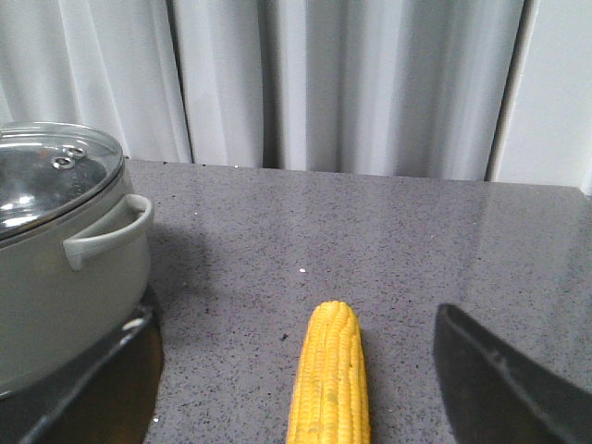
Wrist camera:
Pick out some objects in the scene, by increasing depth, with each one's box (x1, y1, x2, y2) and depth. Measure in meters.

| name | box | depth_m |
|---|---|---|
| yellow corn cob | [287, 302, 370, 444] | 0.277 |
| gray cooking pot | [0, 122, 154, 398] | 0.316 |
| gray curtain | [0, 0, 523, 179] | 0.641 |

